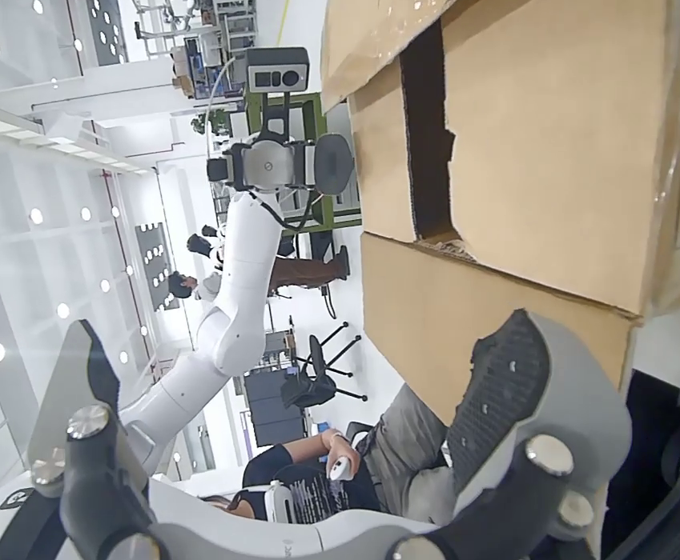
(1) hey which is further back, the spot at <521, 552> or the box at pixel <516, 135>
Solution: The box at pixel <516, 135> is the farther one.
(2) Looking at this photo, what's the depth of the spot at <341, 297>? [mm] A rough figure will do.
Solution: Approximately 3605 mm.
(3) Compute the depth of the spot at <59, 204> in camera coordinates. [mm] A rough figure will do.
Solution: It's roughly 5305 mm from the lens.
